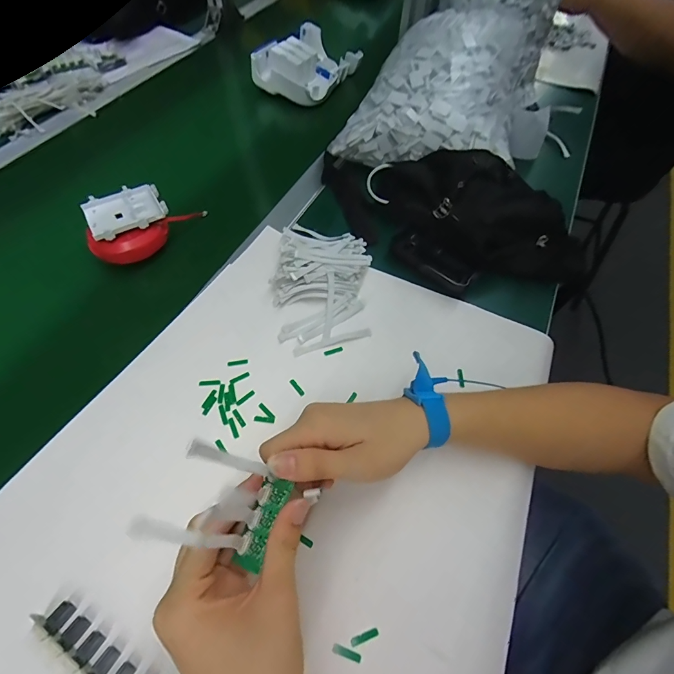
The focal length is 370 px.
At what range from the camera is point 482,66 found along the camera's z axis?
0.508 meters

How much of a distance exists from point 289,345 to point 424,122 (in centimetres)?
35.4

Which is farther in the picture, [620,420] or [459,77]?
[459,77]

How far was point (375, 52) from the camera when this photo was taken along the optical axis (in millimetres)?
1057

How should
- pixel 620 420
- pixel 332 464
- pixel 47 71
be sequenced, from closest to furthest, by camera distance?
pixel 332 464 < pixel 620 420 < pixel 47 71

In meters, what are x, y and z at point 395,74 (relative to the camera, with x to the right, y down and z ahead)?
(0.081, -0.365, 0.515)

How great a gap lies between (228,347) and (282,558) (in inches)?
8.99

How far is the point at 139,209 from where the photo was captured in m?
0.438

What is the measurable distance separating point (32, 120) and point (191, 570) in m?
0.748

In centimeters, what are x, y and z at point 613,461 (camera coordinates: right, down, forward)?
(24.8, 11.1, 33.2)

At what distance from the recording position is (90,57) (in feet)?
2.356

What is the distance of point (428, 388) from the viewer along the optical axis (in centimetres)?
31.4

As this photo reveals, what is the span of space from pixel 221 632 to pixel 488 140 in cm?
57.7

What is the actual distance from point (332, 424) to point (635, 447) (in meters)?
0.273

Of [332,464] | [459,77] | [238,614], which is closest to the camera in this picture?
[238,614]

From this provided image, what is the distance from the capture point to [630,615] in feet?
1.342

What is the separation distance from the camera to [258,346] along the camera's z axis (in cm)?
40.4

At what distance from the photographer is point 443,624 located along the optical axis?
30.5cm

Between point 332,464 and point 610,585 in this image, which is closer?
point 332,464

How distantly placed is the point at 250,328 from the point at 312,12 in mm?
1229

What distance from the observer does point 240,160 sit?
1085 millimetres

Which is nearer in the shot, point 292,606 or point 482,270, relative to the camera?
point 292,606

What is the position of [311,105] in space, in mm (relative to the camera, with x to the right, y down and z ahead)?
(-47, -426, 681)
